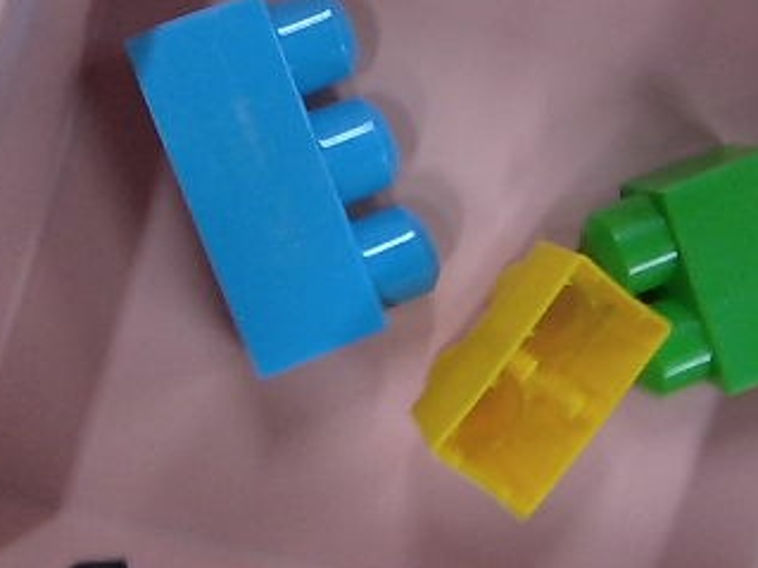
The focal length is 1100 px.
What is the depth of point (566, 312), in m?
0.30
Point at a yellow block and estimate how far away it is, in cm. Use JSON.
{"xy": [516, 398], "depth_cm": 29.3}
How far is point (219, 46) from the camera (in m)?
0.29
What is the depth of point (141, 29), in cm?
31.6
